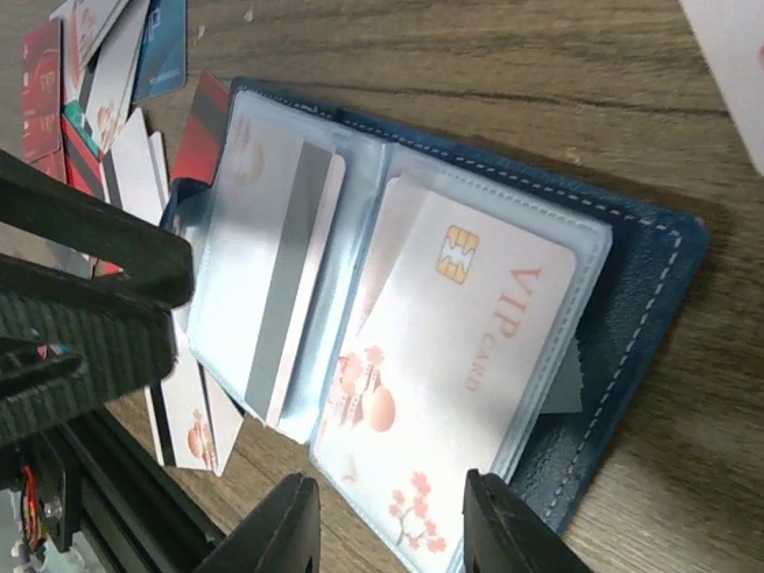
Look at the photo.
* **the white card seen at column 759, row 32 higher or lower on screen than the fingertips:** Higher
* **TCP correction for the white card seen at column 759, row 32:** Right 61 mm, then up 77 mm
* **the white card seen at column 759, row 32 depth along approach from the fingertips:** 29 mm
